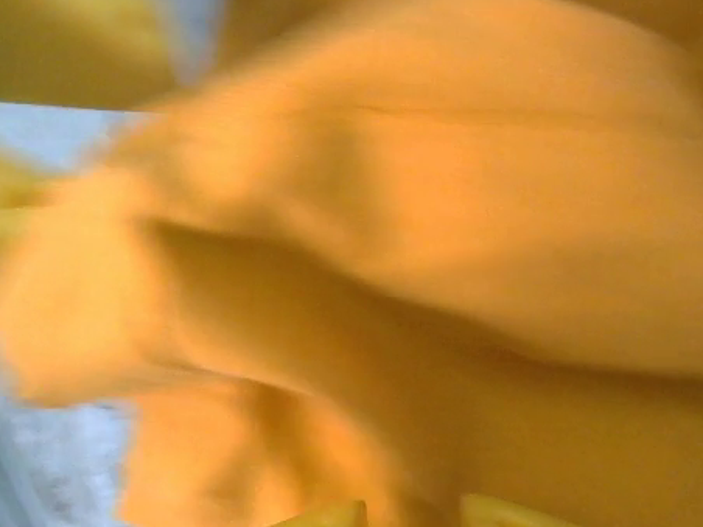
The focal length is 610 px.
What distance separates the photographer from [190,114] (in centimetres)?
7.9

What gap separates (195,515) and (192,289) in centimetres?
14.7

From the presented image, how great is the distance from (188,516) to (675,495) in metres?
0.155

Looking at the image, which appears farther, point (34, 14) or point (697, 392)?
point (34, 14)

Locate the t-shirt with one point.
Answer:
(529, 204)

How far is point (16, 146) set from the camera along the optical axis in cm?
33.0

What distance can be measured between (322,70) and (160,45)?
6.3 cm

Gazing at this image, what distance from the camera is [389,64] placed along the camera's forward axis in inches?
3.08

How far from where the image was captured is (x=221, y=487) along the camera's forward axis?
0.186 metres

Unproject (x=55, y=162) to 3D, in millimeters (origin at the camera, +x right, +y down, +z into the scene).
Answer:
(-140, -48, 304)

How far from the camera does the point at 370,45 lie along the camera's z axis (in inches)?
3.07

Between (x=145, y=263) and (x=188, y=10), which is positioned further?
(x=188, y=10)

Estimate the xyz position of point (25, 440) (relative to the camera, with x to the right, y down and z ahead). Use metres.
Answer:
(-0.160, 0.088, 0.308)

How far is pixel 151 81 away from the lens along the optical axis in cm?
13.3

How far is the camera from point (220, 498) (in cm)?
18.8

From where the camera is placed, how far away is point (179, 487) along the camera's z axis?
0.201 m
